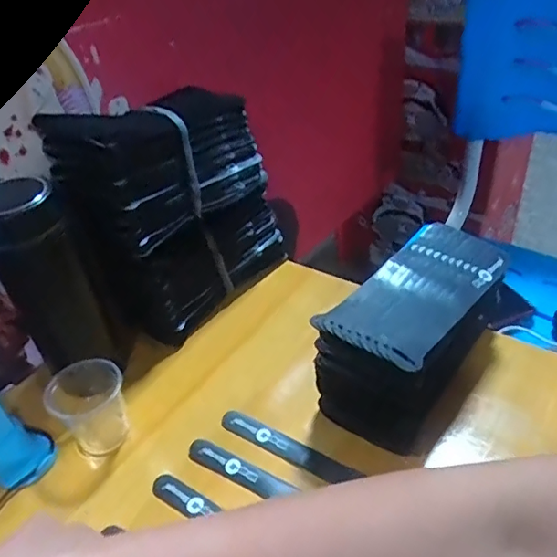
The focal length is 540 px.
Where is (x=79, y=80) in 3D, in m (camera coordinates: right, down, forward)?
(-0.215, -0.214, 0.581)

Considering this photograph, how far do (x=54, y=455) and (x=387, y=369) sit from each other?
30.7cm

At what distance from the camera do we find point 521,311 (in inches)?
28.65

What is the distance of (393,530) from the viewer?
26.0cm

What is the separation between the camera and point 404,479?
0.28 meters

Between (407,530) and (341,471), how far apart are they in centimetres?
19.1

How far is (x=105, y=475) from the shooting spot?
46.9 cm

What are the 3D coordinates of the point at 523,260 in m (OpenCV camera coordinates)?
(0.381, -0.028, 0.833)

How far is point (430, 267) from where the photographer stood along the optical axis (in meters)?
0.50

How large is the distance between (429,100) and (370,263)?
60.9cm

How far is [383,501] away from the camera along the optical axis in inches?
10.60

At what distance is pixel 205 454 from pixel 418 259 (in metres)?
0.27

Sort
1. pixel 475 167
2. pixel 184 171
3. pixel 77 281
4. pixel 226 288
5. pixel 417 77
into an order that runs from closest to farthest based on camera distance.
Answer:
pixel 77 281 → pixel 184 171 → pixel 226 288 → pixel 475 167 → pixel 417 77

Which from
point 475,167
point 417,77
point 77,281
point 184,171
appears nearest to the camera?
point 77,281

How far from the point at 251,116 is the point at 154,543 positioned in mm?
1772

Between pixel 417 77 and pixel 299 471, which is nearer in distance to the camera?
pixel 299 471

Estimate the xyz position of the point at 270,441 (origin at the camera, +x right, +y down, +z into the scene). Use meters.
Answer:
(-0.007, 0.143, 0.469)

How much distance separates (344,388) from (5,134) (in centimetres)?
40.4

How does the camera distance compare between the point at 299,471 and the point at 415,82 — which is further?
the point at 415,82

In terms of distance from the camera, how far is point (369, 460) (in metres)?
0.46

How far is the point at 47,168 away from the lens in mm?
560

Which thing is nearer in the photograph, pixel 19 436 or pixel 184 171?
pixel 19 436

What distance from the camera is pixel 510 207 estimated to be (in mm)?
1468
